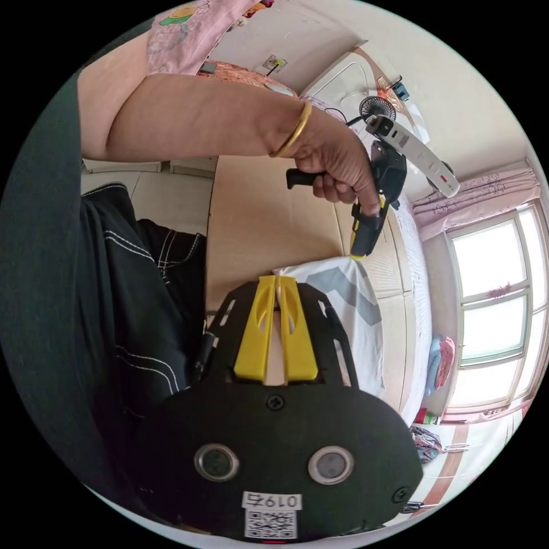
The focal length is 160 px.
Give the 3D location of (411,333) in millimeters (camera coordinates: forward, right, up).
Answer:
(693, 781, -308)

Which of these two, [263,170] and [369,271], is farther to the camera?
[369,271]

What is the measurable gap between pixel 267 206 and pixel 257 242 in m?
0.076

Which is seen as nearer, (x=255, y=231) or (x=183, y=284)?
(x=183, y=284)

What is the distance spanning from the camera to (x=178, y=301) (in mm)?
184

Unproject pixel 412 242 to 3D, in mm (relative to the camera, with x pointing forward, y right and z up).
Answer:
(1278, 1421, 374)

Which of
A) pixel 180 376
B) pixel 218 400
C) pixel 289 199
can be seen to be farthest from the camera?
pixel 289 199

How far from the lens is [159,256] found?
19.3 cm

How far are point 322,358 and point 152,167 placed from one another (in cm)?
136.1

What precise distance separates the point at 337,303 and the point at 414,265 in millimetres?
1435

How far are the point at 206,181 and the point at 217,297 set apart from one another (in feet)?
3.784

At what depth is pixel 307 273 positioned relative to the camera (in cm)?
25.5

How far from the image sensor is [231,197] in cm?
23.5

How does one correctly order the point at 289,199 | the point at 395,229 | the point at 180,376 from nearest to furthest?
the point at 180,376, the point at 289,199, the point at 395,229

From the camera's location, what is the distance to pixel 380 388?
32.1 centimetres

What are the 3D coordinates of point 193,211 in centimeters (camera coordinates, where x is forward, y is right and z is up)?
(90.7, -52.4, 43.3)

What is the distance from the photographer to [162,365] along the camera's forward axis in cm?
12.3

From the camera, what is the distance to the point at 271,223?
0.264 metres

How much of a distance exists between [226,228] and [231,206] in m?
0.041

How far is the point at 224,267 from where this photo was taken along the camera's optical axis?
21.3 centimetres

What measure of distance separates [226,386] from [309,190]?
0.396 metres

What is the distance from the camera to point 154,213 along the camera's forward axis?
77.2 centimetres

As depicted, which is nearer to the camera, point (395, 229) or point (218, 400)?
point (218, 400)
